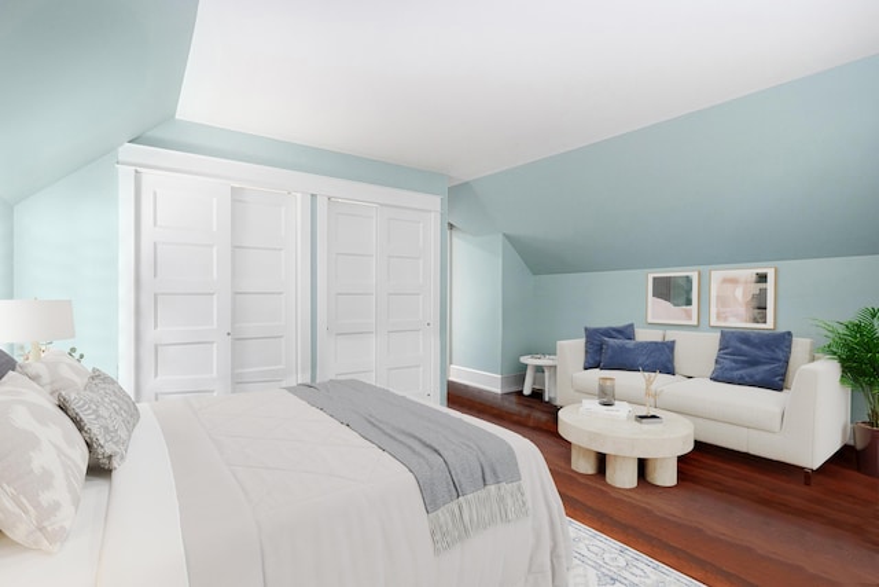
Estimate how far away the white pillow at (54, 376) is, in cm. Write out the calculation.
Opposite edges: (18, 367), (90, 373)
Real size ≈ 28.2 cm
Size in pixels = √((90 − 18)² + (373 − 367)²) = 72 px
Focal length ≈ 450 px
Distance = focal length × real size / size in pixels = 450 × 28.2 / 72 = 176.2 cm
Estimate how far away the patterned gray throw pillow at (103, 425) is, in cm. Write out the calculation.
Opposite edges: (69, 390), (112, 471)
Real size ≈ 30.6 cm
Size in pixels = √((112 − 69)² + (471 − 390)²) = 92 px
Distance = focal length × real size / size in pixels = 450 × 30.6 / 92 = 149.7 cm
